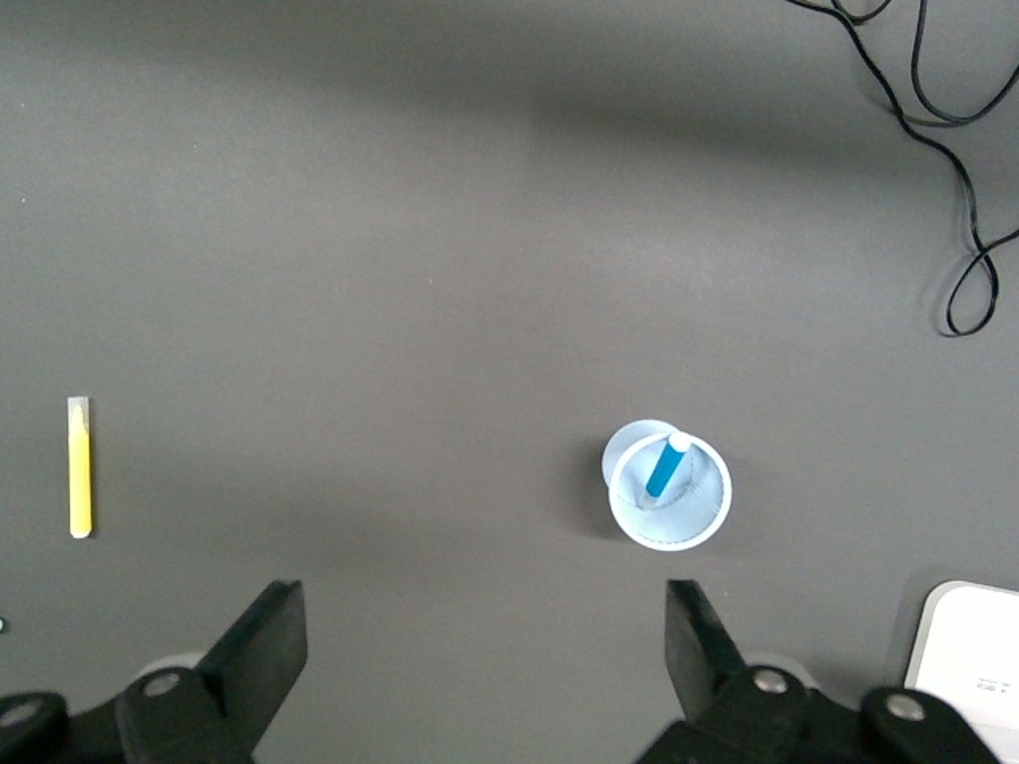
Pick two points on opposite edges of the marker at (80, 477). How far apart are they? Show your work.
True size ≈ 13.3 cm
Edges: (80, 397), (80, 538)
Size in pixels = 538 - 397 = 141 px
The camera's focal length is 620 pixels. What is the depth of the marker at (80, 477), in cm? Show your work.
Depth = focal length * true size / size in pixels = 620 * 13.3 / 141 = 58.5 cm
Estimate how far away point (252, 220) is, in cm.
54.5
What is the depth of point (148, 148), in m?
0.542
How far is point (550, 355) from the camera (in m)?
0.547
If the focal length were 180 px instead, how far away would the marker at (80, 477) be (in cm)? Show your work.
Depth = focal length * true size / size in pixels = 180 * 13.3 / 141 = 17.0 cm
